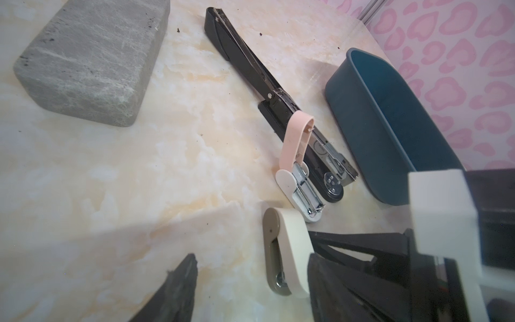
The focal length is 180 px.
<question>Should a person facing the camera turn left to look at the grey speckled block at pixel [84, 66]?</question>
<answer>no</answer>
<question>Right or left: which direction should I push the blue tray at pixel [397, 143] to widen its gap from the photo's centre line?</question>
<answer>right</answer>
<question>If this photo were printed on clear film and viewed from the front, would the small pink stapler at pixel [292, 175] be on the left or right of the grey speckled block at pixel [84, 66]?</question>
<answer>right</answer>
